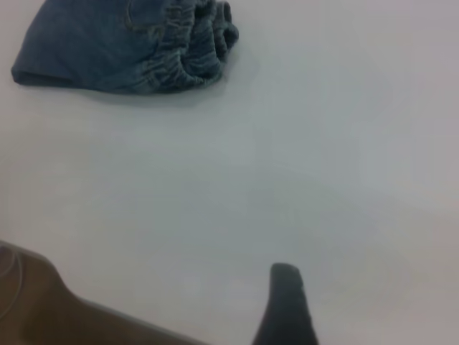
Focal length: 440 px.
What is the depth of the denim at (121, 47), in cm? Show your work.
Real size ≈ 25.6 cm
Edge pixels: (22, 47), (232, 47)
Size in pixels = 232 - 22 = 210 px
Depth = focal length × real size / size in pixels = 440 × 25.6 / 210 = 53.6 cm
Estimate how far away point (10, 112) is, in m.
0.53
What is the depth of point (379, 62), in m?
0.56
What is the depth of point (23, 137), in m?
0.51
